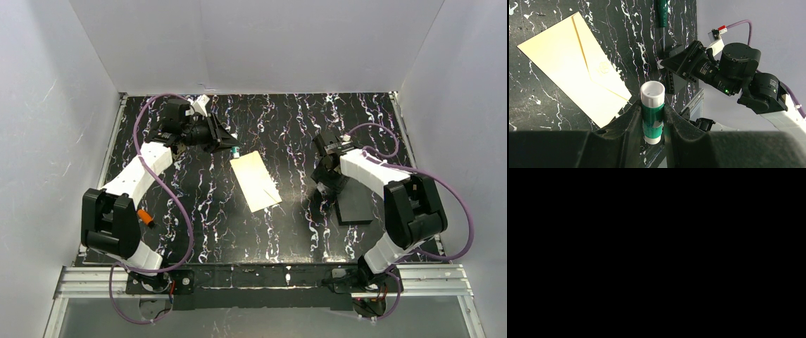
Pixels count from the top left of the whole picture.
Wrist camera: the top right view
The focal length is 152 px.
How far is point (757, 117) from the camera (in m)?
0.74
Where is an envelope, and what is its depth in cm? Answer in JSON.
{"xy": [569, 67], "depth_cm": 26.5}
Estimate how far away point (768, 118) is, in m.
0.34
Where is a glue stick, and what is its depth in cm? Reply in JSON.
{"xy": [652, 120], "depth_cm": 13.1}
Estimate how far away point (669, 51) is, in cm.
48.7
